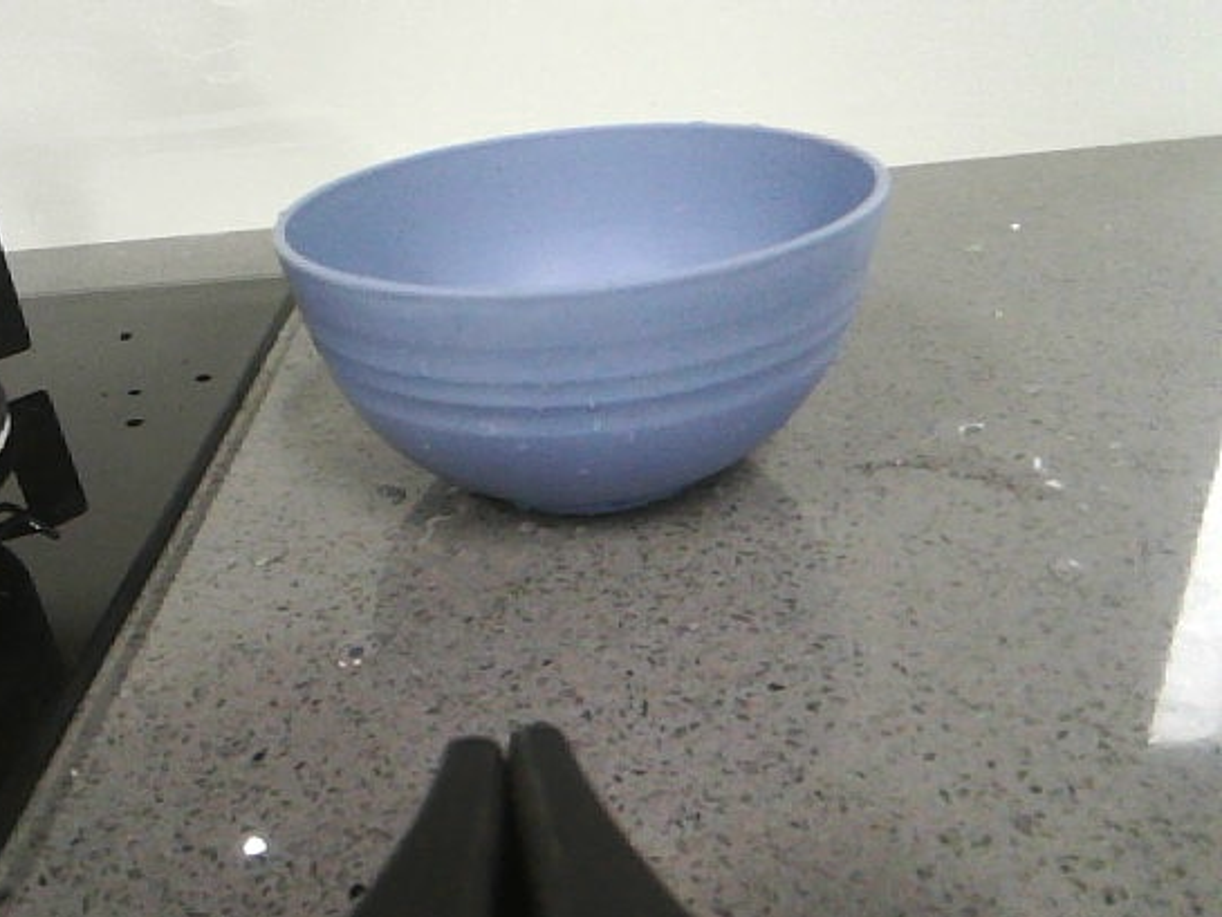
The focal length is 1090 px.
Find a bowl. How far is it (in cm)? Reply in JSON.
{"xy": [584, 312], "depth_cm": 21.4}
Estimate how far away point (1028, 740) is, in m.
0.201
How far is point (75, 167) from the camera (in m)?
0.547
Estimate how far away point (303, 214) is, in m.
0.288
